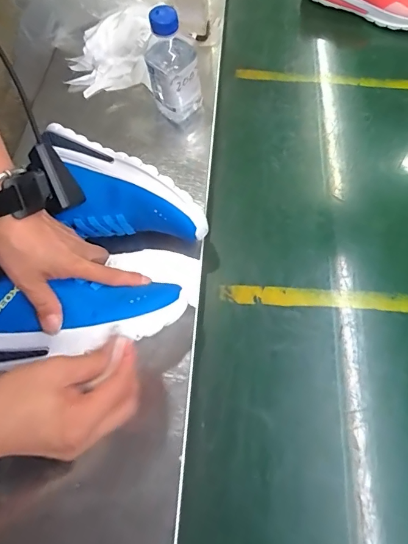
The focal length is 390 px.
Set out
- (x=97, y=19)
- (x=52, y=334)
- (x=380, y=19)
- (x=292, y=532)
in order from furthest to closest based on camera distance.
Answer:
(x=380, y=19) > (x=97, y=19) > (x=292, y=532) > (x=52, y=334)

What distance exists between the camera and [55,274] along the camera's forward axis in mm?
375

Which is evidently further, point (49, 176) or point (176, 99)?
point (176, 99)

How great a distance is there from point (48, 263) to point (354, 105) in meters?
0.484

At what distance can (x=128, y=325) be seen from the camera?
0.372 metres

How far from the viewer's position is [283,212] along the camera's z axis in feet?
1.672

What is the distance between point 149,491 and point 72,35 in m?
0.591

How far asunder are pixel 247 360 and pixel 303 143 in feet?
0.989

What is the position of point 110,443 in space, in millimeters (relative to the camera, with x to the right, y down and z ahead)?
(-85, 150, 440)

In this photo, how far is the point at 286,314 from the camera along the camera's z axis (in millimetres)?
473

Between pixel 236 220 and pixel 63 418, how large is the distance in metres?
0.299

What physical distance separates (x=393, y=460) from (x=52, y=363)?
347 millimetres

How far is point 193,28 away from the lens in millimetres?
534

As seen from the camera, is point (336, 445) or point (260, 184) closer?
point (336, 445)

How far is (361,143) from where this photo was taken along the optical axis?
0.539 meters

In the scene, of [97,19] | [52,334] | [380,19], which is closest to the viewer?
[52,334]

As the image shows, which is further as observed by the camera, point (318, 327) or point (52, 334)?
point (318, 327)

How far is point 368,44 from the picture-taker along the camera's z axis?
62.4 centimetres

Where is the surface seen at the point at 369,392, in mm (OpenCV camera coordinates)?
(183, 120, 456)

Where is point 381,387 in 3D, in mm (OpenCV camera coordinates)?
(198, 117, 457)

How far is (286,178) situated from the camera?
20.40 inches

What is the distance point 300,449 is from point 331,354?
3.78 inches

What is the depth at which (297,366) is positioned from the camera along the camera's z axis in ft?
1.520
